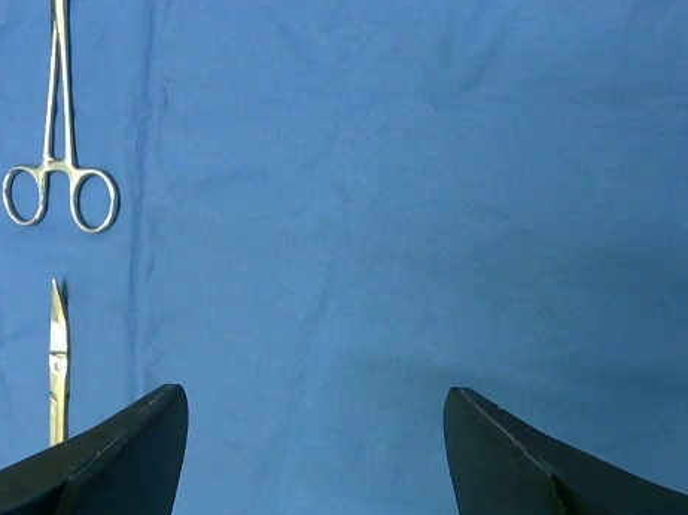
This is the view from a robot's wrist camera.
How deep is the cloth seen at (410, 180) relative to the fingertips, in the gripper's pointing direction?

4.4 in

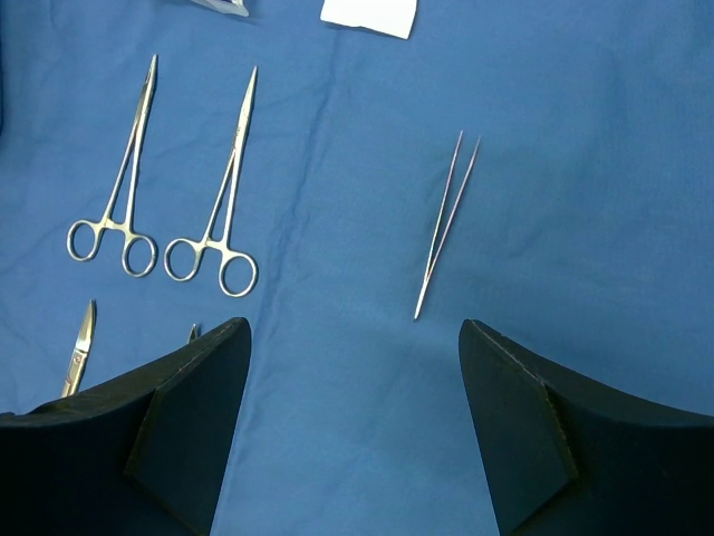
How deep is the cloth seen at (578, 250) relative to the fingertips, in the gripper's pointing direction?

3.7 in

